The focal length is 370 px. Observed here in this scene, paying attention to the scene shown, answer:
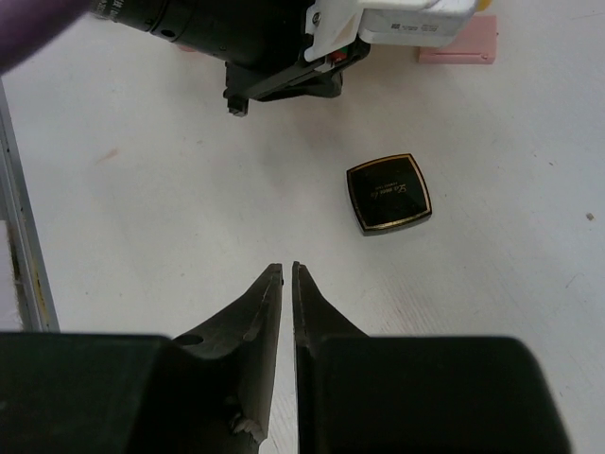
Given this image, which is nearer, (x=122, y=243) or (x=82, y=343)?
(x=82, y=343)

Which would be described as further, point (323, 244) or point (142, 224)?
point (142, 224)

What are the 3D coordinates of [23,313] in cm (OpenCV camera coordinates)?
(-28.5, 8.3, 37.3)

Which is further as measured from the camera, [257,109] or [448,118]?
[257,109]

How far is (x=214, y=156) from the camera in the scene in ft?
1.284

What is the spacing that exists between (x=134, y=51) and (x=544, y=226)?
0.492 meters

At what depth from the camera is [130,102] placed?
1.417ft

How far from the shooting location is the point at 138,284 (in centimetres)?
36.2

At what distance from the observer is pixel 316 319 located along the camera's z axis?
92mm

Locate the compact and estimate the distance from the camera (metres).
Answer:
(388, 194), 0.327 metres

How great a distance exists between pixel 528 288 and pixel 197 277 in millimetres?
293

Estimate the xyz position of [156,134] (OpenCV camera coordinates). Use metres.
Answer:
(-0.164, -0.109, 0.412)

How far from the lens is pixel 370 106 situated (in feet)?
1.243

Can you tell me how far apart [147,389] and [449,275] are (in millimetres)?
312

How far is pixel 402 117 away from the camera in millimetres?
369

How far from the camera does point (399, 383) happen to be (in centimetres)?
3.2

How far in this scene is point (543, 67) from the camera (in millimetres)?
360

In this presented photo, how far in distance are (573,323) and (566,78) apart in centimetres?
23.2
